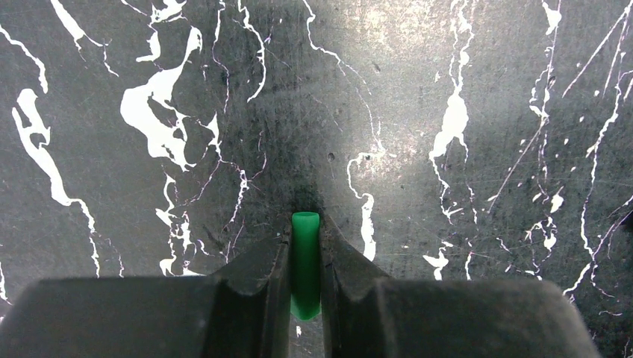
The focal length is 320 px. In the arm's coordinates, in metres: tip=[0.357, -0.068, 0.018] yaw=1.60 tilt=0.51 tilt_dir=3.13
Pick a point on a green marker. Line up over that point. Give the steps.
Green marker: at (306, 220)
Spot straight below the gripper: (305, 220)
Error right in the picture ~ 0.000 m
Error up in the picture ~ 0.012 m
Picture right, in the arm's axes = (cos(yaw), sin(yaw)) = (cos(1.60), sin(1.60)) = (-0.029, 1.000)
Picture up, in the arm's axes = (-sin(yaw), cos(yaw)) = (-1.000, -0.029)
Move = error right * picture right + error up * picture up = 0.000 * (-0.029, 1.000) + 0.012 * (-1.000, -0.029) = (-0.012, 0.000) m
New position = tip + move = (0.357, -0.068) + (-0.012, 0.000) = (0.345, -0.068) m
Length of the move = sqrt((-0.012)**2 + 0.000**2) = 0.012 m
Lined up to begin with (within 0.02 m)? 0.012 < 0.02, so yes
